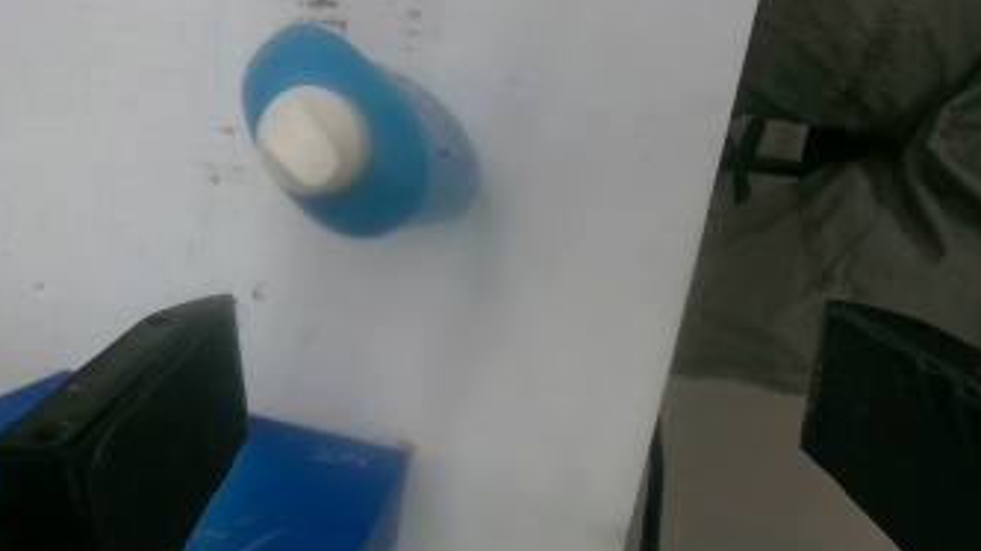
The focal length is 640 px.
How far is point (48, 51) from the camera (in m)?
0.40
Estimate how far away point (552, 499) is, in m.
0.40
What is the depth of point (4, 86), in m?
0.41
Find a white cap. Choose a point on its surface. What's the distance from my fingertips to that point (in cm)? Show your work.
Where the fingertips would meet: at (515, 317), depth ≈ 11.2 cm
White cap: at (310, 125), depth ≈ 18.6 cm
Ahead = object depth - fingertip depth = 18.6 - 11.2 = 7.4 cm
Right of the fingertips ≈ -5.3 cm
Down from the fingertips ≈ -5.2 cm
Straight-line distance = sqrt(ahead^2 + right^2 + down^2) = sqrt(7.4^2 + (-5.3)^2 + (-5.2)^2) = 10.5 cm
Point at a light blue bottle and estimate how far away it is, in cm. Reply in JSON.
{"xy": [363, 145], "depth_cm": 19.5}
